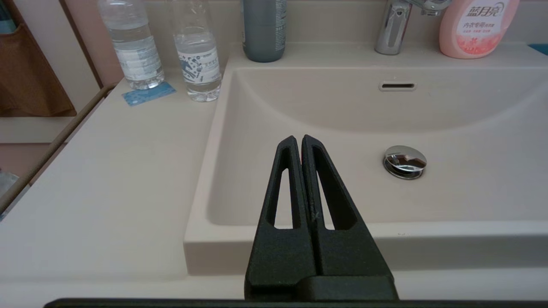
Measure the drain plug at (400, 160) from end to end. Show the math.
Actual size ≈ 6.2 cm
Edges: (385, 155), (423, 169)
Size in the image = √((423 - 385)² + (169 - 155)²) = 40 px
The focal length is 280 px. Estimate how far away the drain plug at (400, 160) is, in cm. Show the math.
Distance = focal length · actual size / size in the image = 280 · 6.2 / 40 = 43.4 cm
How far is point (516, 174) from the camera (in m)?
0.428
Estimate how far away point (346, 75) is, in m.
0.474
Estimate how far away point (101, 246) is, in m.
0.280
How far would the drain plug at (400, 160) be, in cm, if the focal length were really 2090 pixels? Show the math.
Distance = focal length · actual size / size in the image = 2090 · 6.2 / 40 = 323.9 cm
